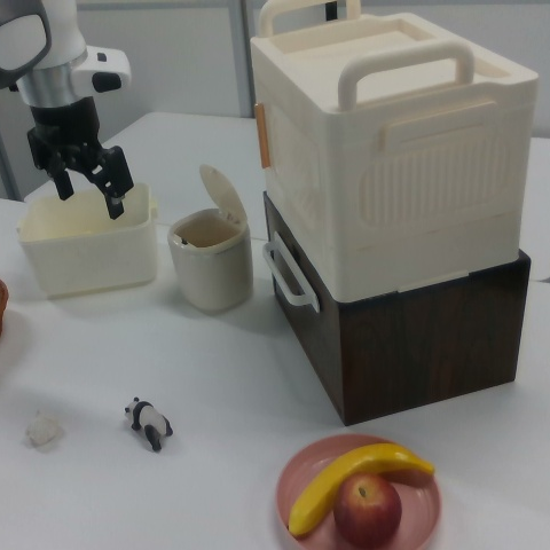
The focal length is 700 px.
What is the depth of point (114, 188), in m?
0.858
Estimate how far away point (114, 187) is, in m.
0.856
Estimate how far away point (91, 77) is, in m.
0.783
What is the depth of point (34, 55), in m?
0.704
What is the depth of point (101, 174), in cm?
87.0
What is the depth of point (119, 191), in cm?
85.7
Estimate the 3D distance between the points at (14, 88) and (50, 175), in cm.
14.4
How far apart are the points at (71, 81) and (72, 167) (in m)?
0.134
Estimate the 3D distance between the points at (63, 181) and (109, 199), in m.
0.094
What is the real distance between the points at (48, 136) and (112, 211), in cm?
12.6
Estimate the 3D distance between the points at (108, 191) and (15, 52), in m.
0.226
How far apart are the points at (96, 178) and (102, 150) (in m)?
0.039
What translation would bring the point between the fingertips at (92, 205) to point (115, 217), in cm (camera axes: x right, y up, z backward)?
3.6, -1.8, 3.0
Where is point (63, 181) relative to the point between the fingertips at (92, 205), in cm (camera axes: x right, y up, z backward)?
-3.9, 3.3, -0.3
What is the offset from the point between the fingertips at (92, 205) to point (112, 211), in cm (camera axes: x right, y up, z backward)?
3.4, -1.1, 3.8
